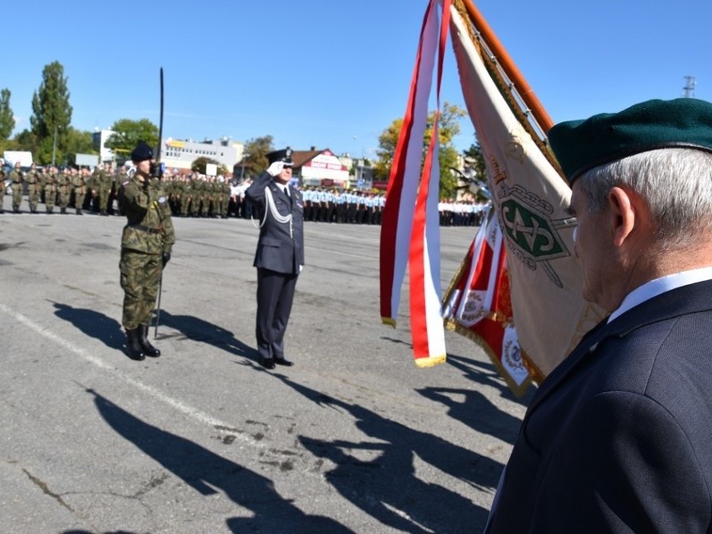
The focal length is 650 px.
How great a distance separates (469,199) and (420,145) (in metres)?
44.8

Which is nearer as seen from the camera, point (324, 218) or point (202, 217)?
point (202, 217)

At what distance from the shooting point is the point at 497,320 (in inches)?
169

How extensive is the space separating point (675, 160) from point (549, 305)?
83.7 inches

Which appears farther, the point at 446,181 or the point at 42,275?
the point at 446,181

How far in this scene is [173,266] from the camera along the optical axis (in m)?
12.4

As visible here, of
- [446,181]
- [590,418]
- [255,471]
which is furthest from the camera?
[446,181]

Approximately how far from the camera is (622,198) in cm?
117

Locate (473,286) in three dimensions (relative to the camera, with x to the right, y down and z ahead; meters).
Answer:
(0.81, 0.13, 4.48)

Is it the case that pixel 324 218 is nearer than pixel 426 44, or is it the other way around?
pixel 426 44

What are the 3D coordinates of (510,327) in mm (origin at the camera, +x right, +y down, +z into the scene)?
(1000, 393, 4220)

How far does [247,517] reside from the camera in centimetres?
365

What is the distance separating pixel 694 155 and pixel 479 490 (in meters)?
3.45

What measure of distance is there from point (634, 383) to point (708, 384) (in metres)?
0.13

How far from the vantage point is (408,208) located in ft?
12.1

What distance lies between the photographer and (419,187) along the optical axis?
3.75 meters

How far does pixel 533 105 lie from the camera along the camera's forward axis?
326 cm

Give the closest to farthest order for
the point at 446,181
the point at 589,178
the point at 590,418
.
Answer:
the point at 590,418 < the point at 589,178 < the point at 446,181

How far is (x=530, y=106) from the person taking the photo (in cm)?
328

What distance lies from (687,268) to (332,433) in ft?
13.3

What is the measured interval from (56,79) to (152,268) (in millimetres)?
78794

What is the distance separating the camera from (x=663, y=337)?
1049 millimetres

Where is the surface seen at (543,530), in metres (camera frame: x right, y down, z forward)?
(0.31, 0.43, 1.06)
